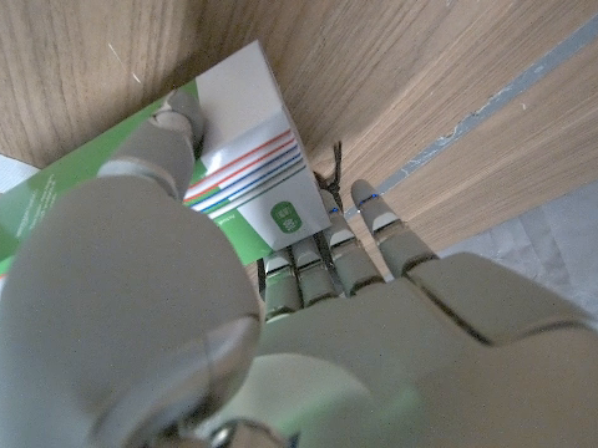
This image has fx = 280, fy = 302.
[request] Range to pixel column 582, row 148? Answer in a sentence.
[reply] Pixel column 582, row 148 lies at roughly 12 in from the camera.
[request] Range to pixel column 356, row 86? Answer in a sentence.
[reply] Pixel column 356, row 86 lies at roughly 8 in from the camera.
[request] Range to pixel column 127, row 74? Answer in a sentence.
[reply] Pixel column 127, row 74 lies at roughly 6 in from the camera.
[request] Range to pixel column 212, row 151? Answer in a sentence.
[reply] Pixel column 212, row 151 lies at roughly 4 in from the camera.
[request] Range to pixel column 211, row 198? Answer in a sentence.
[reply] Pixel column 211, row 198 lies at roughly 5 in from the camera.
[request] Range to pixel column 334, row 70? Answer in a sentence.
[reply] Pixel column 334, row 70 lies at roughly 7 in from the camera.
